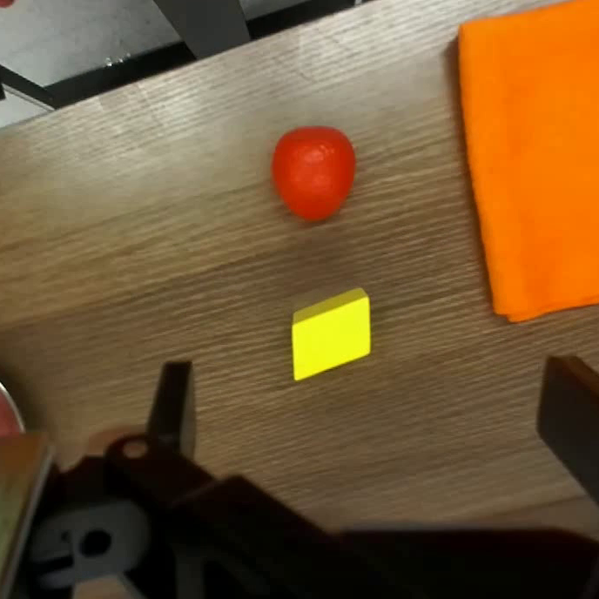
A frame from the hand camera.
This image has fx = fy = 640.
**For a 0.03m opening, is the red ball narrow enough?**
No

